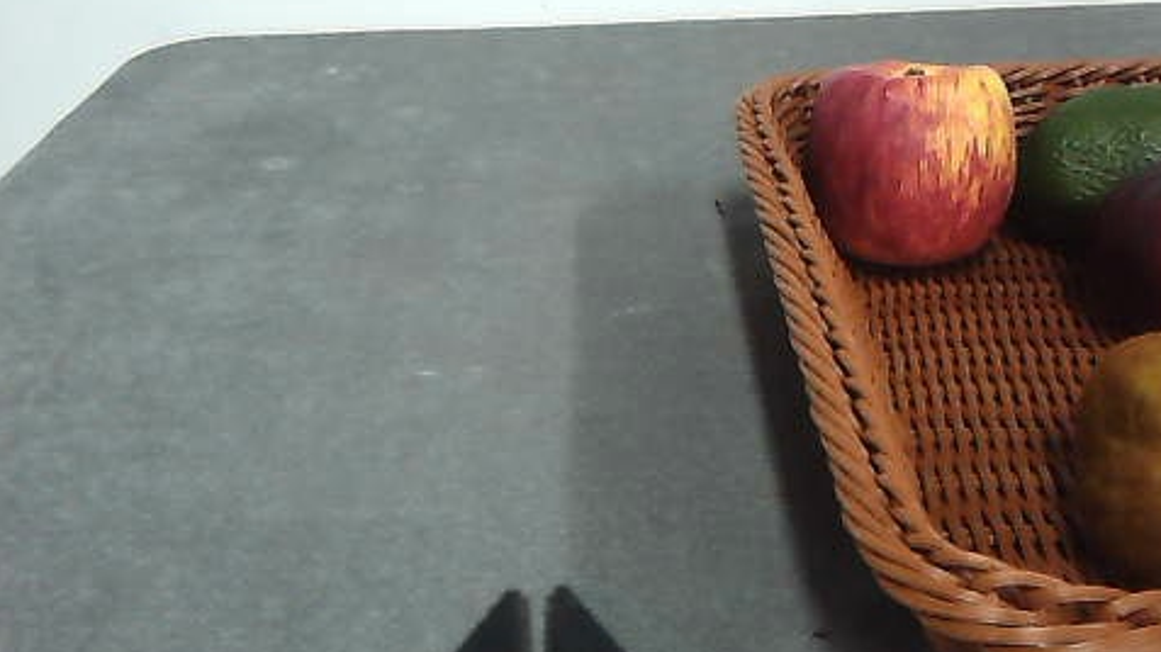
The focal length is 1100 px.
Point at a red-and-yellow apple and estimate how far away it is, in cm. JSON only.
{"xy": [913, 154], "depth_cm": 36.1}
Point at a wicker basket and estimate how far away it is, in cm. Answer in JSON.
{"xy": [945, 373], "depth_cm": 34.5}
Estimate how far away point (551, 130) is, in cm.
56.2
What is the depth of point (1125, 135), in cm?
37.1
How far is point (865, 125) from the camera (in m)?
0.369
